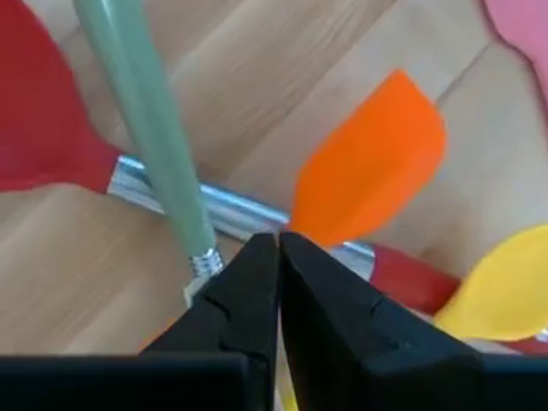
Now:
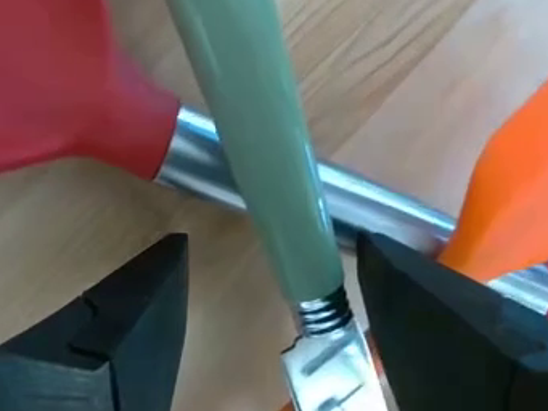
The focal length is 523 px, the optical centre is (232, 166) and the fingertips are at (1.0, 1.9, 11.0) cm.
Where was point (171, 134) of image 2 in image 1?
[113, 168]
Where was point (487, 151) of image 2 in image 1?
[306, 172]
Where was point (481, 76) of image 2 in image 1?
[330, 125]
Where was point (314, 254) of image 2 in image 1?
[199, 231]
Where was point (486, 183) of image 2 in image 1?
[306, 191]
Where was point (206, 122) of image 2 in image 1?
[138, 163]
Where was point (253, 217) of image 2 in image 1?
[169, 218]
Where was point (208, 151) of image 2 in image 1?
[139, 179]
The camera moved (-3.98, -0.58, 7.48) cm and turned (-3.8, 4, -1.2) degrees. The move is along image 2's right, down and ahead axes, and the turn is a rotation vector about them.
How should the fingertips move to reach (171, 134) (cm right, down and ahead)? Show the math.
In image 1: (113, 168)
Lens distortion: small
With the camera's turn undone = (113, 168) rotated by (3.8, -4, 1.2) degrees = (74, 130)
Parallax in x = 74 - 171 = -97 px
Pixels from centre = 74 - 232 = -158 px
Depth = (focal length * move right - pixels from centre * move ahead) / parallax = (523 * (-3.98) - (-158) * 7.48) / (-97) = (-2081.54 - (-1181.84)) / (-97) = -899.7 / (-97) = 9.3 cm
Right of the camera = (x - centre x) * depth / focal length = (171 - 232) * 9.3 / 523 = -1.1 cm
Down from the camera = (y - centre y) * depth / focal length = (134 - 166) * 9.3 / 523 = -0.6 cm
From the fingertips = (right, down, depth) - fingertips = (-1.1, -0.6, 9.3) - (1.0, 1.9, 11.0) = (-2.1, -2.5, -1.7) cm
Would closing now pinch that exact spot? no
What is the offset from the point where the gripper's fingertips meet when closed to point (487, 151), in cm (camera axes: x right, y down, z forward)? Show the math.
In image 1: (306, 172)
Lens distortion: small
With the camera's turn undone = (306, 172) rotated by (3.8, -4, 1.2) degrees = (269, 139)
Parallax in x = 269 - 487 = -218 px
Pixels from centre = 269 - 232 = 37 px
Depth = (focal length * move right - pixels from centre * move ahead) / parallax = (523 * (-3.98) - 37 * 7.48) / (-218) = (-2081.54 - 276.76) / (-218) = -2358.3 / (-218) = 10.8 cm
Right of the camera = (x - centre x) * depth / focal length = (487 - 232) * 10.8 / 523 = 5.3 cm
Down from the camera = (y - centre y) * depth / focal length = (151 - 166) * 10.8 / 523 = -0.3 cm
From the fingertips = (right, down, depth) - fingertips = (5.3, -0.3, 10.8) - (1.0, 1.9, 11.0) = (4.3, -2.2, -0.2) cm
Would closing now pinch that exact spot? no
